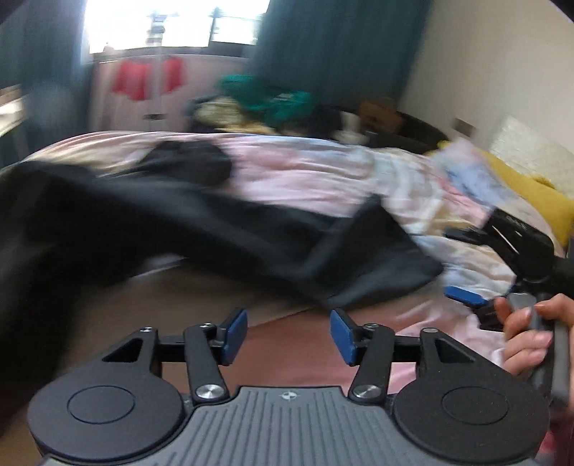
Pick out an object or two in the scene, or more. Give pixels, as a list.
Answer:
- long black cloth garment (201,229)

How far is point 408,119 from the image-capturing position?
184.0 centimetres

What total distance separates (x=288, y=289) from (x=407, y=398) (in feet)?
0.74

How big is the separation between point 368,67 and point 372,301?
2.15 meters

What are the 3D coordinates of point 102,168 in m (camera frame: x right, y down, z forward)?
(-0.375, -0.157, 0.418)

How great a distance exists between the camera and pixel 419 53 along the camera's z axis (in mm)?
1726

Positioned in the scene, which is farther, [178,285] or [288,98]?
[288,98]

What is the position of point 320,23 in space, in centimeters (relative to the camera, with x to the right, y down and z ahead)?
(20.2, -161.0, 142.2)

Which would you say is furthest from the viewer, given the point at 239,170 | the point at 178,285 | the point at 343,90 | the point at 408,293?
the point at 343,90

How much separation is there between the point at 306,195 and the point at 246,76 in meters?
1.44

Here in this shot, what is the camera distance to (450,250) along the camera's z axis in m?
0.47

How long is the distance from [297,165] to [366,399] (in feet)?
1.92

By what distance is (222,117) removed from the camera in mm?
1405

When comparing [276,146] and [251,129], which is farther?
[251,129]

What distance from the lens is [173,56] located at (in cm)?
106.6

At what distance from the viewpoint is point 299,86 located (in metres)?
1.72

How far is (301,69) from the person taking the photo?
1.64 metres

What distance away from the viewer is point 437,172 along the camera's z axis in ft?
2.84
